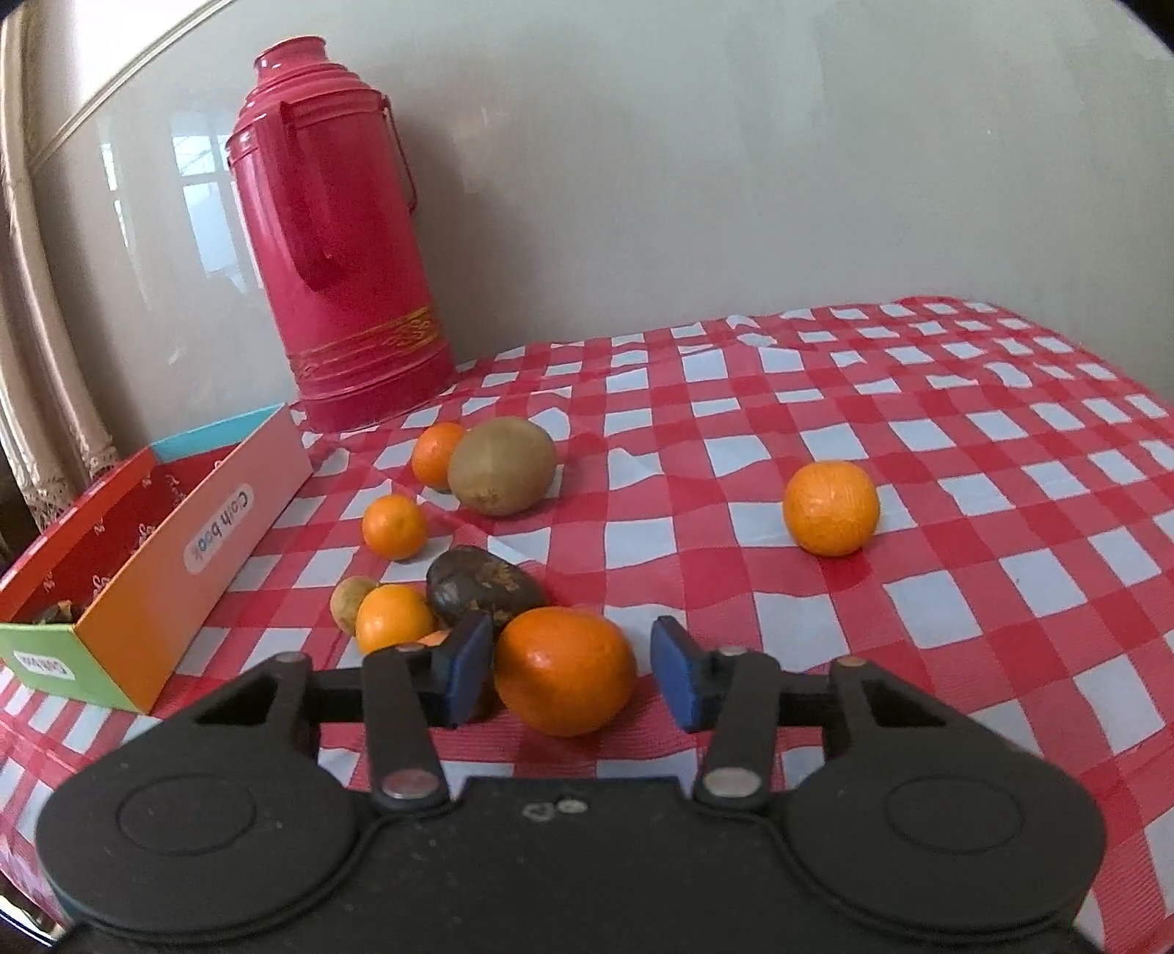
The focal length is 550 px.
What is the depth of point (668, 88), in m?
0.392
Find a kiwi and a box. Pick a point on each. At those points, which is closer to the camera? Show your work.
Kiwi: pixel (503, 465), depth ≈ 25.0 cm
Box: pixel (148, 548), depth ≈ 20.3 cm
Compare the depths: 20.3 < 25.0
Closer to the camera: box
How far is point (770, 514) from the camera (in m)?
0.224
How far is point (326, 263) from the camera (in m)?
0.354
